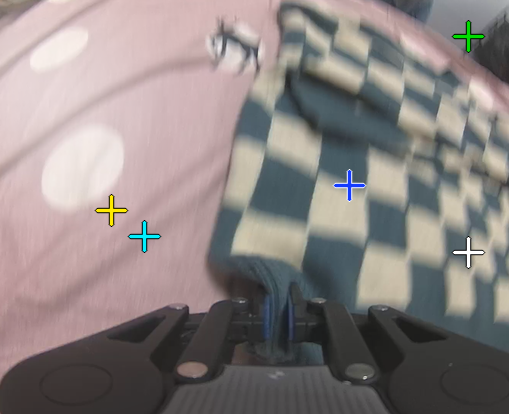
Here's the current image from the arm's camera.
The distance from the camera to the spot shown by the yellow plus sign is 7.3 inches.
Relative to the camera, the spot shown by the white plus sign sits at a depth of 10.0 inches.
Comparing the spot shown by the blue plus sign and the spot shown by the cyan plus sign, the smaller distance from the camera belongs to the spot shown by the cyan plus sign.
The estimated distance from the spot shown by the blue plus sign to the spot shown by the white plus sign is 6.5 inches.
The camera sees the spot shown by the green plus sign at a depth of 42.9 inches.
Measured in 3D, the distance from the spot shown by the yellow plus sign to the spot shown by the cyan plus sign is 1.2 inches.
